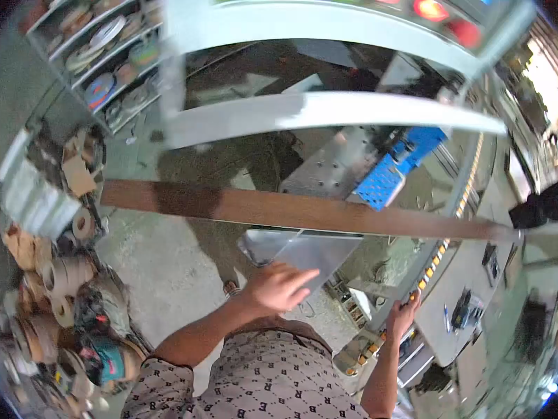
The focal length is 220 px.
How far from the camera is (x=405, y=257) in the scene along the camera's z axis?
4.838 feet

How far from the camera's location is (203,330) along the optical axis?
34.0 centimetres

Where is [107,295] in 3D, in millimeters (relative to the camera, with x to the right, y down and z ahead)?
(-1172, 588, 1034)

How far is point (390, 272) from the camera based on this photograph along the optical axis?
4.673ft

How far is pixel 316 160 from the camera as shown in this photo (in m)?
0.569

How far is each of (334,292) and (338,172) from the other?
1039 mm

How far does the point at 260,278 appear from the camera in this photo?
0.360m

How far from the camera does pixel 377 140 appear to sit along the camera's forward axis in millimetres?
626

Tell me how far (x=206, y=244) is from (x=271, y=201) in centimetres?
102.4

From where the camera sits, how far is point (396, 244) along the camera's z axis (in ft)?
4.928

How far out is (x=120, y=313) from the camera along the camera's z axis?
1047mm

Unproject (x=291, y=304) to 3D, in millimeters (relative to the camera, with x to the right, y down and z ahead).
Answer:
(23, 172, 364)

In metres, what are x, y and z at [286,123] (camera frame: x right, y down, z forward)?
(0.004, -0.053, 0.126)

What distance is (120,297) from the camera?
3.625 feet

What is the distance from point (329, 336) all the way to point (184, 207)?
1377 millimetres
